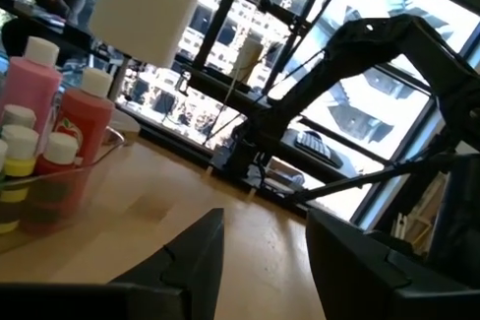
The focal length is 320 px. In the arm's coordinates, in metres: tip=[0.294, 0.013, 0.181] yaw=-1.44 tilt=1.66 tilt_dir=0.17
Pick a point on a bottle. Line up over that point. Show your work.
Bottle: at (21, 137)
Where the gripper would land: below the picture
Gap right in the picture: about -0.172 m
Gap up in the picture: about 0.165 m
Picture right, in the arm's axes = (cos(yaw), sin(yaw)) = (cos(-1.44), sin(-1.44)) = (0.130, -0.991)
Picture up, in the arm's axes = (-sin(yaw), cos(yaw)) = (0.991, 0.130)
Move = gap right * picture right + gap up * picture up = -0.172 * (0.130, -0.991) + 0.165 * (0.991, 0.130) = (0.141, 0.192) m
New position = tip + move = (0.294, 0.013) + (0.141, 0.192) = (0.435, 0.205) m
Length of the move = sqrt(0.141^2 + 0.192^2) = 0.238 m
Lined up to begin with (within 0.02 m)? 0.238 >= 0.02, so no
